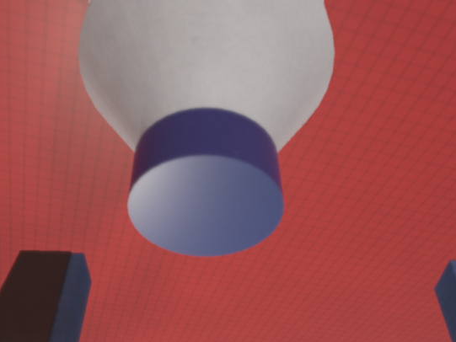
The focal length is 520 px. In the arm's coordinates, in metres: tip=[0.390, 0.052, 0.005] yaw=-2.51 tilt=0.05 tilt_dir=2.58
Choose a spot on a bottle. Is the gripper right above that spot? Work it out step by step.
Bottle: at (206, 109)
Going straight down, the gripper lands at: (260, 232)
Error right in the image ~ -0.010 m
Error up in the image ~ 0.021 m
Image right, in the arm's axes = (cos(yaw), sin(yaw)) = (cos(-2.51), sin(-2.51)) = (-0.807, -0.590)
Image up, in the arm's axes = (-sin(yaw), cos(yaw)) = (0.590, -0.807)
Move = error right * image right + error up * image up = -0.010 * (-0.807, -0.590) + 0.021 * (0.590, -0.807) = (0.020, -0.011) m
Target = tip + move = (0.390, 0.052) + (0.020, -0.011) = (0.410, 0.041) m
Length of the move = sqrt(0.020**2 + (-0.011)**2) = 0.023 m
Lined up (within 0.02 m)? 0.023 >= 0.02, so no
